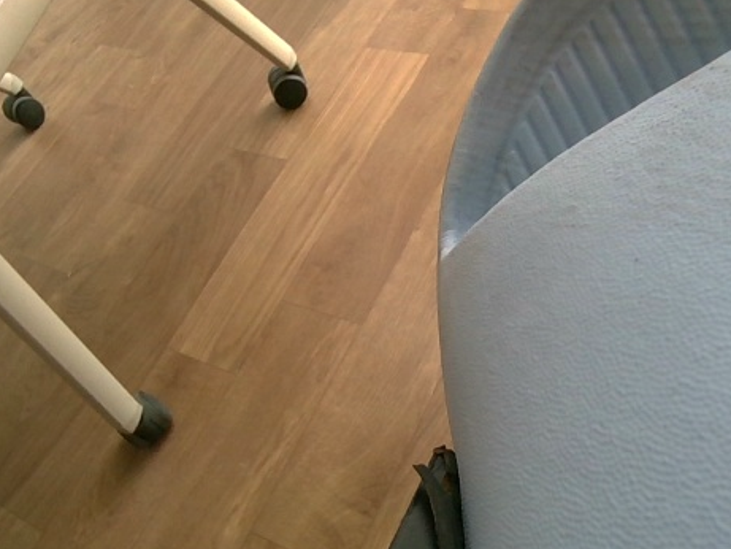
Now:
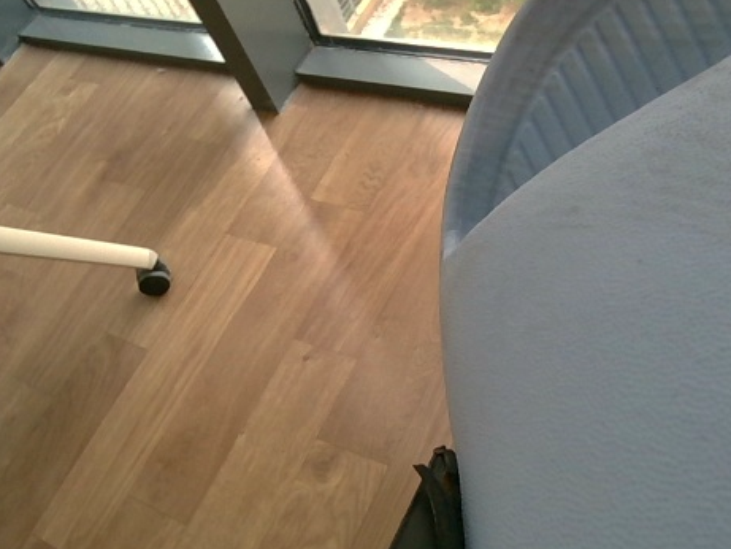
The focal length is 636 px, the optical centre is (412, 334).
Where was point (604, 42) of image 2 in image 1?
moved
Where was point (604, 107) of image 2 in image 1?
moved
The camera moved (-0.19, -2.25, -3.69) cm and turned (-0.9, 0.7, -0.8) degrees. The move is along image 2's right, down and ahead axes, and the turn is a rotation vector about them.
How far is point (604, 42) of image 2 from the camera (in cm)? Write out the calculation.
Match in image 1: it moved, so can't triangulate
Depth ≈ 10.4 cm
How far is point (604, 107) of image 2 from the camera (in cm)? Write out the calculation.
Match in image 1: it moved, so can't triangulate
Depth ≈ 10.6 cm
